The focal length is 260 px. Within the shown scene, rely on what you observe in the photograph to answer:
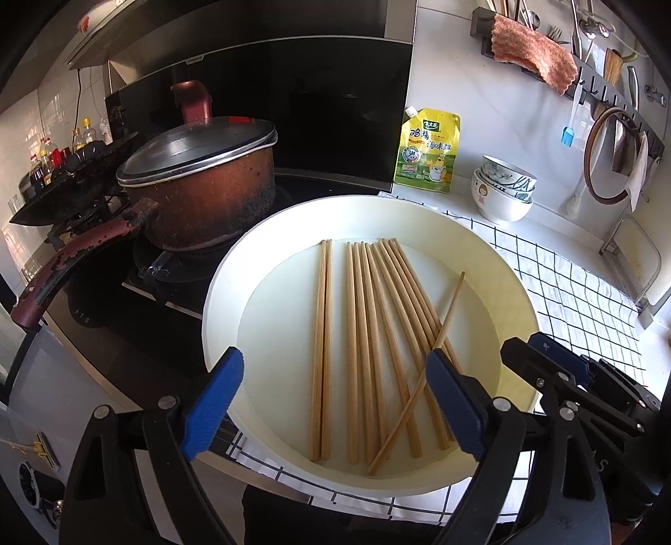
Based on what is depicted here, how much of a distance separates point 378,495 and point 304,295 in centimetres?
19.4

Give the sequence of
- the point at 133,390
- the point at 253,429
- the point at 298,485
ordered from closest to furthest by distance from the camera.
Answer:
the point at 253,429, the point at 298,485, the point at 133,390

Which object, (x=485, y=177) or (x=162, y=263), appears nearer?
(x=162, y=263)

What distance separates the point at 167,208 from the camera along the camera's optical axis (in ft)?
0.64

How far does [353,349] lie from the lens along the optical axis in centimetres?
21.5

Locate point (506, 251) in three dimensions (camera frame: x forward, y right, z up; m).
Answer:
(0.363, 0.290, 0.050)

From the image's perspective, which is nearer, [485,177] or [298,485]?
[298,485]

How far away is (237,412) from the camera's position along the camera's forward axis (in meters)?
0.13

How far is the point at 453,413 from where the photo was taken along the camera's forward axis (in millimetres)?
76

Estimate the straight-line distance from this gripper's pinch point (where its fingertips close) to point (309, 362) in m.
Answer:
0.09

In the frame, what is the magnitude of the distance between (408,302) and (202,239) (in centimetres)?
21.6

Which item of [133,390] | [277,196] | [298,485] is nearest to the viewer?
[298,485]

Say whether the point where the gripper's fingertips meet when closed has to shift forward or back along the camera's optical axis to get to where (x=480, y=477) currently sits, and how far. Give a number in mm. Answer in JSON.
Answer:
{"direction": "back", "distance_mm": 90}

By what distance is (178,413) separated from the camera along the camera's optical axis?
65 mm

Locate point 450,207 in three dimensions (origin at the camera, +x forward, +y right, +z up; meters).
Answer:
(0.454, 0.226, 0.145)

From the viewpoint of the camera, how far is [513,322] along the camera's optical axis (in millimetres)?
209

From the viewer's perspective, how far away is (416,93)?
39.1cm

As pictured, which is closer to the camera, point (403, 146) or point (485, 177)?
point (485, 177)

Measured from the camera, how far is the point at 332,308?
0.811 ft

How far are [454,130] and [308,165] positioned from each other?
0.32 m

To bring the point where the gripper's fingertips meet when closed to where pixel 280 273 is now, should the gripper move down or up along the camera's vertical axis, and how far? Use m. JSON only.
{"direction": "up", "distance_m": 0.043}

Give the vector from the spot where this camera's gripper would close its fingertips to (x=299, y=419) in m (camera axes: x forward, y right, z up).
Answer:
(0.044, -0.027, -0.071)

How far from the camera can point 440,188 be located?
0.48 m

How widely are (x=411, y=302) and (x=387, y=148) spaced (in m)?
0.32

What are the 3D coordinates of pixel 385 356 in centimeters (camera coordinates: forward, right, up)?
(21.6, 4.4, -6.6)

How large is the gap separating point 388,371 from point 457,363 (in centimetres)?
6.5

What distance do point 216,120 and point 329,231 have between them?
0.20m
